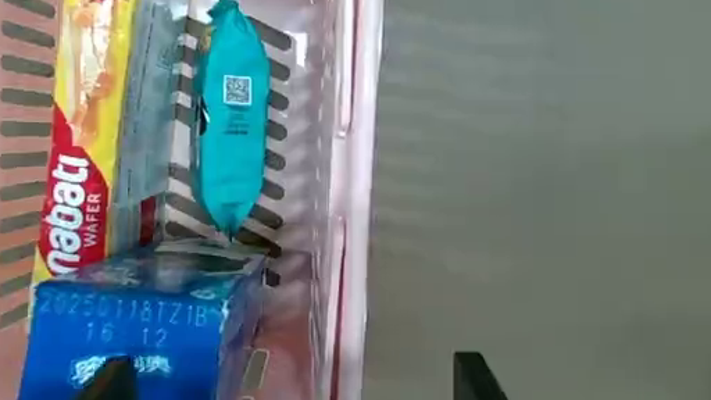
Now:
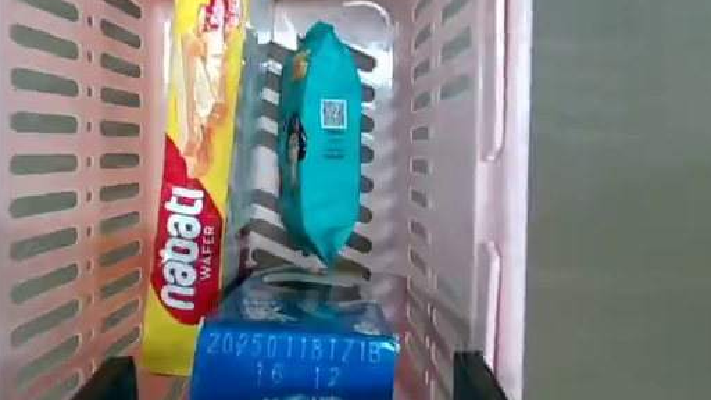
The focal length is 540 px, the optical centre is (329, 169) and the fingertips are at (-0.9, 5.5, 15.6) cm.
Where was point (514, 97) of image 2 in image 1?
[361, 72]
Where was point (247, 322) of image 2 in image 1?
[83, 284]
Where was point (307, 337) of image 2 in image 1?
[138, 299]
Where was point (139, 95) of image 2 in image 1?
[52, 65]
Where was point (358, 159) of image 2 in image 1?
[264, 135]
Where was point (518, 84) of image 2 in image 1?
[365, 59]
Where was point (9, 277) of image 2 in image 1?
out of view
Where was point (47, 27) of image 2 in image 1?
out of view
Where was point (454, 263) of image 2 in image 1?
[323, 238]
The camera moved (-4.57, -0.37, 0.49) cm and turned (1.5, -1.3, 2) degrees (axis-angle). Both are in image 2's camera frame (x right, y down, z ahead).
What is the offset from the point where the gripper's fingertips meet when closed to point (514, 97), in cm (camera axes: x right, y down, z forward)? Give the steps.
Match in image 1: (361, 72)
Lens distortion: small
With the camera's turn undone = (361, 72) rotated by (-1.5, 1.3, -2) degrees = (370, 85)
Parallax in x = 370 - 514 = -144 px
Pixels from centre = 370 - 329 = 41 px
Depth = (focal length * move right - pixels from centre * move ahead) / parallax = (540 * (-4.57) - 41 * 0.49) / (-144) = (-2467.8 - 20.09) / (-144) = -2487.89 / (-144) = 17.3 cm
Right of the camera = (x - centre x) * depth / focal length = (514 - 329) * 17.3 / 540 = 5.9 cm
Down from the camera = (y - centre y) * depth / focal length = (97 - 169) * 17.3 / 540 = -2.3 cm
Offset = (right, down, depth) - fingertips = (5.9, -2.3, 17.3) - (-0.9, 5.5, 15.6) = (6.8, -7.8, 1.7) cm
Would closing now pinch that exact spot? no
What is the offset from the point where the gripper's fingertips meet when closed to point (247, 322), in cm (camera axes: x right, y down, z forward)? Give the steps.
Match in image 1: (83, 284)
Lens distortion: small
With the camera's turn undone = (83, 284) rotated by (-1.5, 1.3, -2) degrees = (101, 306)
Parallax in x = 101 - 247 = -146 px
Pixels from centre = 101 - 329 = -228 px
Depth = (focal length * move right - pixels from centre * move ahead) / parallax = (540 * (-4.57) - (-228) * 0.49) / (-146) = (-2467.8 - (-111.72)) / (-146) = -2356.08 / (-146) = 16.1 cm
Right of the camera = (x - centre x) * depth / focal length = (247 - 329) * 16.1 / 540 = -2.4 cm
Down from the camera = (y - centre y) * depth / focal length = (322 - 169) * 16.1 / 540 = 4.6 cm
Offset = (right, down, depth) - fingertips = (-2.4, 4.6, 16.1) - (-0.9, 5.5, 15.6) = (-1.5, -0.9, 0.5) cm
Would closing now pinch that exact spot? maybe
